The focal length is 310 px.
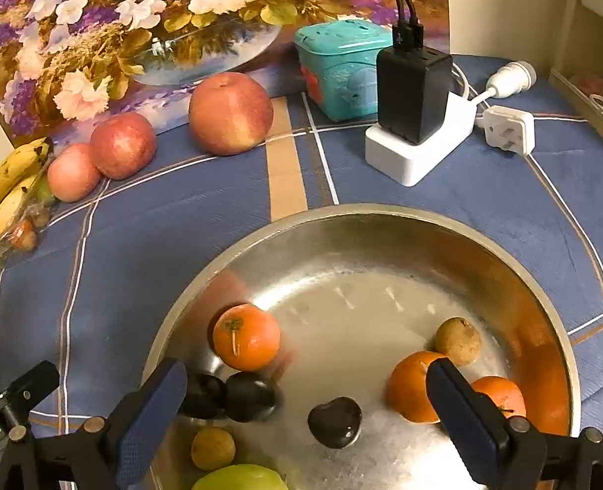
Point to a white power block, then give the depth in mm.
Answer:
[417,157], 199 mm

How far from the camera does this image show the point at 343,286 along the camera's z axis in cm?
17.8

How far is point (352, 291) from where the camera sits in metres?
0.18

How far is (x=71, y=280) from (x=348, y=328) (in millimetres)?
250

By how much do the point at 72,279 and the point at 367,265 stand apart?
25.8cm

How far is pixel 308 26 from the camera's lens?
23.7cm

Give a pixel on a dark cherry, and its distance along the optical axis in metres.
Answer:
(334,421), 0.122 metres

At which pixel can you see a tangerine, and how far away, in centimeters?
[245, 337], 14.3 centimeters

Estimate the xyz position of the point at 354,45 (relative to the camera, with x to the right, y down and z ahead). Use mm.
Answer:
(42, -163, 205)

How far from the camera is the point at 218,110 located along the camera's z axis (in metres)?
0.23

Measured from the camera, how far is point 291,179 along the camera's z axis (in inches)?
9.11

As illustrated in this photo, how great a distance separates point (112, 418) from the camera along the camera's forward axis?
2.45 inches

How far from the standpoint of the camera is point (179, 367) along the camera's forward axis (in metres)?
0.10

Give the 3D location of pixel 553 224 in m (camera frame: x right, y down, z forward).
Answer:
(0.195, -0.022, 0.177)

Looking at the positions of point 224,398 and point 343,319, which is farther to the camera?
point 343,319

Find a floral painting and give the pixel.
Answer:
(146, 20)

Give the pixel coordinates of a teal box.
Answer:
(340, 69)

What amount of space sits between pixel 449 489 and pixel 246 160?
0.914 feet

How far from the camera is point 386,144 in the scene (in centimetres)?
20.7

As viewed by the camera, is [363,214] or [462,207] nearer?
[363,214]

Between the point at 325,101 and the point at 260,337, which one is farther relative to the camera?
the point at 325,101

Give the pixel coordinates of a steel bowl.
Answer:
(405, 228)

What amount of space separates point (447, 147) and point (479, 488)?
0.24 meters
